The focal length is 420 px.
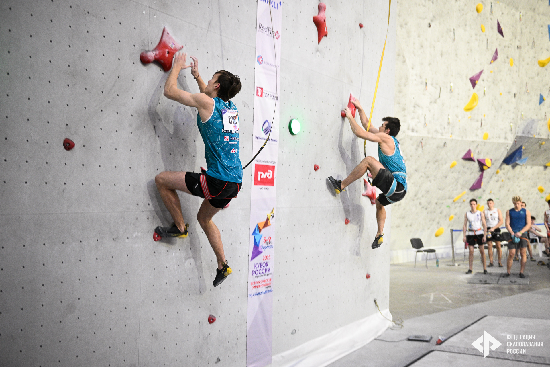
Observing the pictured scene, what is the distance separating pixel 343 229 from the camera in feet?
13.1

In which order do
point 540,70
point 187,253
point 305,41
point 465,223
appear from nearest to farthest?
point 187,253
point 305,41
point 465,223
point 540,70

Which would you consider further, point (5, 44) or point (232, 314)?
point (232, 314)

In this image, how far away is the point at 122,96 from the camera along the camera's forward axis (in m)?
2.17

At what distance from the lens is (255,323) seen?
304 centimetres

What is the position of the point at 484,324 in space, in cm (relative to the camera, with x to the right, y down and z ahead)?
(212, 143, 429)

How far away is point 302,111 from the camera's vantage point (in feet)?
11.3

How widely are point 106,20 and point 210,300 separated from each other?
1715mm

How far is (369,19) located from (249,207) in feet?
8.24

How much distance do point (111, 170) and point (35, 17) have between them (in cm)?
75

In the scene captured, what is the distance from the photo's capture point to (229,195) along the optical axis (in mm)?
2359

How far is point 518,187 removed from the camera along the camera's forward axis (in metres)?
11.5

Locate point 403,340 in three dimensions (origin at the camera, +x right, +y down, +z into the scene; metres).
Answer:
(1.25, 1.52, 4.11)

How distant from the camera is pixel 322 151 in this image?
3.69 m

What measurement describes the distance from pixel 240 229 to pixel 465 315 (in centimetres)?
344

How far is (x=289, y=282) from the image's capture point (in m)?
3.36

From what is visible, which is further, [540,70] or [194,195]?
[540,70]

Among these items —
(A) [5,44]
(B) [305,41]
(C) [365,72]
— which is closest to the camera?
(A) [5,44]

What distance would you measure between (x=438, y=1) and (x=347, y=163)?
656 centimetres

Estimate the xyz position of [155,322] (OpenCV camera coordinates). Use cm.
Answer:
(-66, 77, 234)

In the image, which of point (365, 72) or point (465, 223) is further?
point (465, 223)

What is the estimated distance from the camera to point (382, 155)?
3844 mm

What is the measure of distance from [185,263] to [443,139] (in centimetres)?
810
